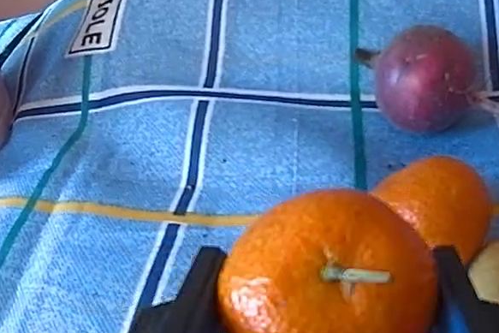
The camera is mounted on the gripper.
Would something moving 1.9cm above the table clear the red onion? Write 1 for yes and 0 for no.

0

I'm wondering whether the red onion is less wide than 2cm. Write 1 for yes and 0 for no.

0

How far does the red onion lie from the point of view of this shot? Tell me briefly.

Somewhere near 22.9cm.

